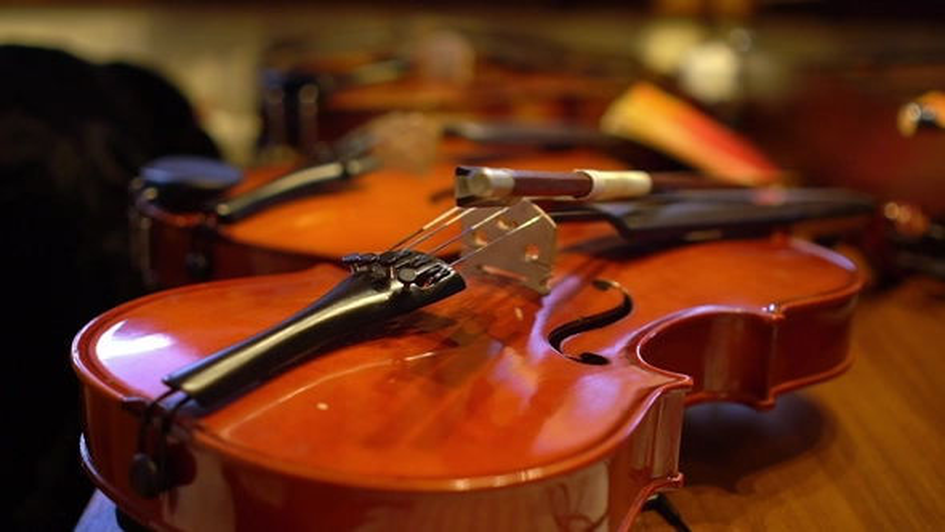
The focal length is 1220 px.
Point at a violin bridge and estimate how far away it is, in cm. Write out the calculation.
Position in the image: (514, 245)
Edges: (463, 225), (553, 260)
Apparent span = √((553 - 463)² + (260 - 225)²) = 97 px
Actual span ≈ 4.1 cm
Depth = focal length · actual span / apparent span = 1220 · 4.1 / 97 = 51.6 cm
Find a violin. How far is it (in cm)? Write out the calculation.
Position in the image: (313, 204)
Edges: (135, 242), (620, 161)
Apparent span = √((620 - 135)² + (242 - 161)²) = 492 px
Actual span ≈ 25.3 cm
Depth = focal length · actual span / apparent span = 1220 · 25.3 / 492 = 62.7 cm
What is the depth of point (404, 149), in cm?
73.7
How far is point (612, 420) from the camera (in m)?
0.417
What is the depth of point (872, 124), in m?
0.823
